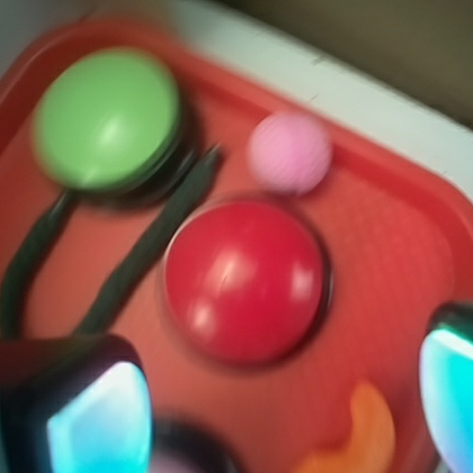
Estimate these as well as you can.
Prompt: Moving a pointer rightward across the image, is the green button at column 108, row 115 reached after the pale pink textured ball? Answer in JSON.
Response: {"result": "no"}

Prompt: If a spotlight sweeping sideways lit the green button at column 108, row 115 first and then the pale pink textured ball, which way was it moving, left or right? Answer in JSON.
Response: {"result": "right"}

